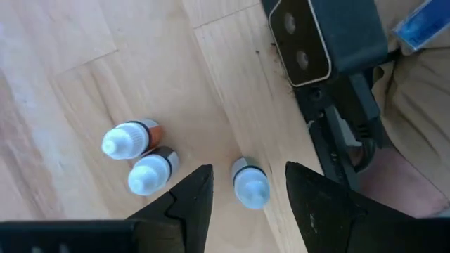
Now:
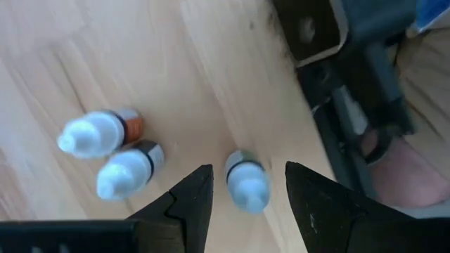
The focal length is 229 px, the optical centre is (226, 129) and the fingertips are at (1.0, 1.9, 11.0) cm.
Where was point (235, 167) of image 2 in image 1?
[240, 172]
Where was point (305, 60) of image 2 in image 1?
[300, 84]
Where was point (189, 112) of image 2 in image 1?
[201, 123]
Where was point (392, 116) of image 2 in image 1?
[372, 131]
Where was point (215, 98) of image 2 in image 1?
[224, 112]
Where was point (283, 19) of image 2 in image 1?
[281, 49]
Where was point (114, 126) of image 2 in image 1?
[142, 134]
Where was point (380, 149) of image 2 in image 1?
[365, 159]
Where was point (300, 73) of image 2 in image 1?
[297, 93]
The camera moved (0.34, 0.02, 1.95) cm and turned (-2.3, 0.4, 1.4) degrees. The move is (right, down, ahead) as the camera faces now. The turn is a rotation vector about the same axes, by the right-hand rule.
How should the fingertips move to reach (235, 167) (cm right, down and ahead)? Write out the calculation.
Same point in image 1: (240, 172)
Lens distortion: small
Corrected for the turn = (240, 172) rotated by (2.3, -0.4, -1.4) degrees = (239, 162)
Parallax in y = 162 - 167 = -5 px, too small to triangulate
Estimated depth ≈ 9.9 cm
Right of the camera = (x - centre x) * depth / focal length = (235 - 226) * 9.9 / 229 = 0.4 cm
Down from the camera = (y - centre y) * depth / focal length = (167 - 129) * 9.9 / 229 = 1.6 cm
Offset = (right, down, depth) - fingertips = (0.4, 1.6, 9.9) - (1.0, 1.9, 11.0) = (-0.6, -0.3, -1.1) cm
Between the fingers? yes
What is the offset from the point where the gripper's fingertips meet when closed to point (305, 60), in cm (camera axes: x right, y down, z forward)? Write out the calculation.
Same point in image 1: (300, 84)
Lens distortion: small, but the shift is too small to rely on once the turn is undone
Estimated depth ≈ 9.8 cm
Right of the camera = (x - centre x) * depth / focal length = (305 - 226) * 9.8 / 229 = 3.4 cm
Down from the camera = (y - centre y) * depth / focal length = (60 - 129) * 9.8 / 229 = -3.0 cm
Offset = (right, down, depth) - fingertips = (3.4, -3.0, 9.8) - (1.0, 1.9, 11.0) = (2.4, -4.9, -1.2) cm
Between the fingers? no
